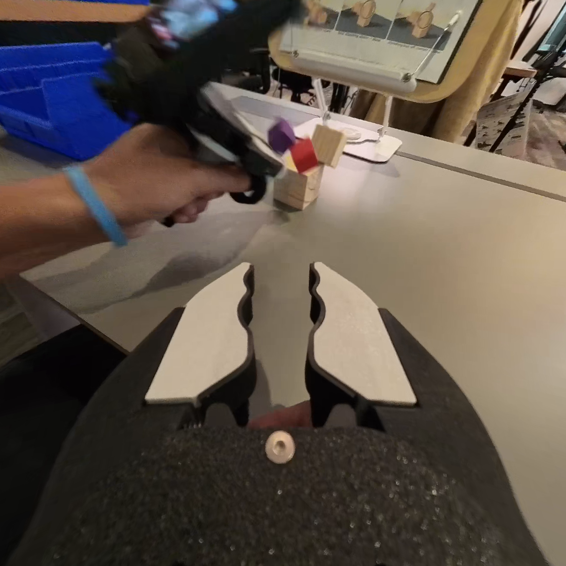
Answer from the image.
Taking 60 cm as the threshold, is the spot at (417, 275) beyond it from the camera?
Nope.
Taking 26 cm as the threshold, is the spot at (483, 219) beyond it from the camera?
Yep.
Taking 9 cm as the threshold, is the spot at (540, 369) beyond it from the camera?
Yep.
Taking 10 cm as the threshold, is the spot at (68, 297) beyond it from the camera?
Yep.
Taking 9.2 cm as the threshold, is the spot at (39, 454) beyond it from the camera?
Yep.
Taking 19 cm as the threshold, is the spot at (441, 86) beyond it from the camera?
Yep.
